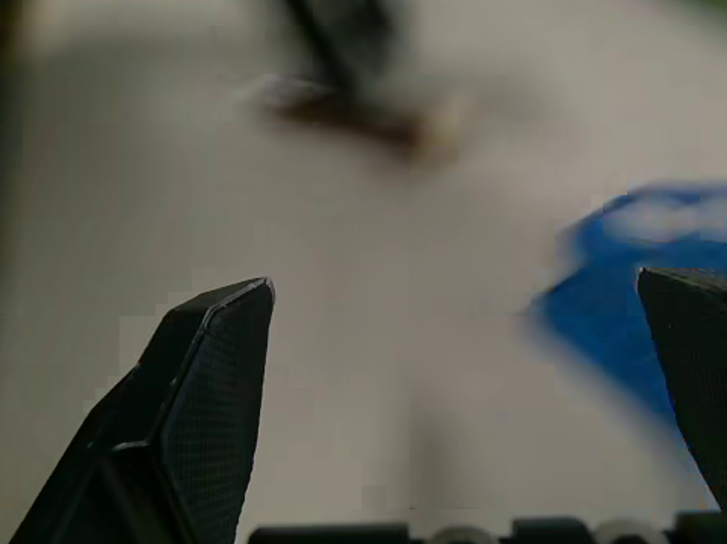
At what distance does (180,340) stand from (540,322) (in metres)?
0.20

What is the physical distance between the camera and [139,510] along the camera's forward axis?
64 mm

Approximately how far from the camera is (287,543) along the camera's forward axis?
0.174 feet

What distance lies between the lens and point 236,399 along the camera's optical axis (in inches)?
3.33

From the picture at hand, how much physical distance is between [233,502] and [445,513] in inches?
4.64

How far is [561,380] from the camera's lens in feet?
0.74

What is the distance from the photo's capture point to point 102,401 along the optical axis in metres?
0.07

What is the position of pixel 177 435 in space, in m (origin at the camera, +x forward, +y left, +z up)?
(0.066, 0.020, -0.018)

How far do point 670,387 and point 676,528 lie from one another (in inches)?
1.88

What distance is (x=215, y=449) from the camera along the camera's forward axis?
0.247 feet

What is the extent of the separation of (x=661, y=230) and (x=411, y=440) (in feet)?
0.42

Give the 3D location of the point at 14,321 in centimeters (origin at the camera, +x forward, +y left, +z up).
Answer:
(22.8, 12.9, -1.8)

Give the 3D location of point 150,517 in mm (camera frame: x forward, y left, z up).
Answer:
(65, 23, -27)

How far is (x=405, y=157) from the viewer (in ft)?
1.01

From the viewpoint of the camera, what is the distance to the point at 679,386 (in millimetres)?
90

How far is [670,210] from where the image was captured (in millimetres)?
237
